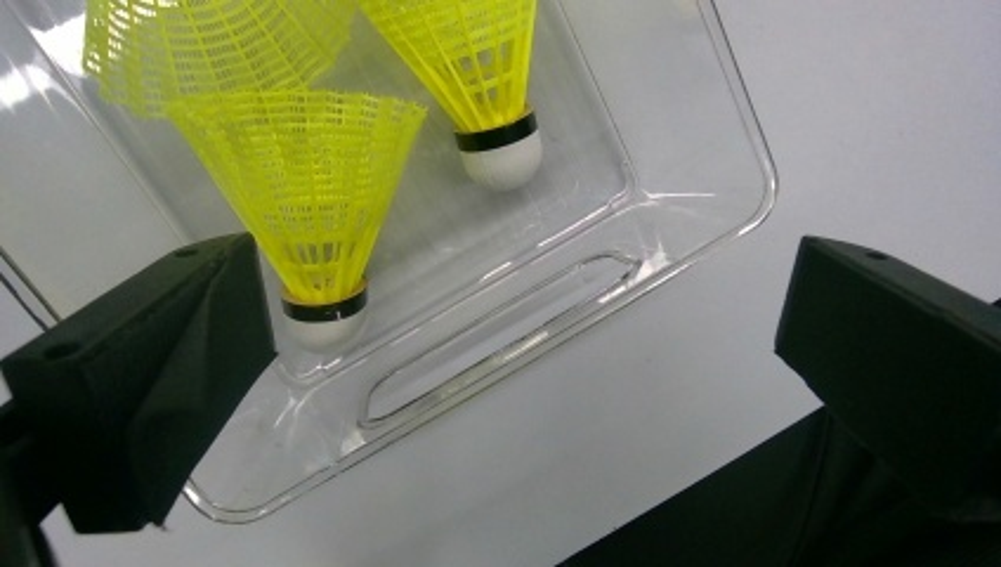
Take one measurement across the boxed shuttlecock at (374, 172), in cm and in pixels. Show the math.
Actual span ≈ 20.9 cm
Opposite edges: (179, 243), (728, 45)
Span in the image = √((728 - 179)² + (243 - 45)²) = 584 px
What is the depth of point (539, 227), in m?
0.193
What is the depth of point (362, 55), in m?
0.168
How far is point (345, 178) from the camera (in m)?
0.139
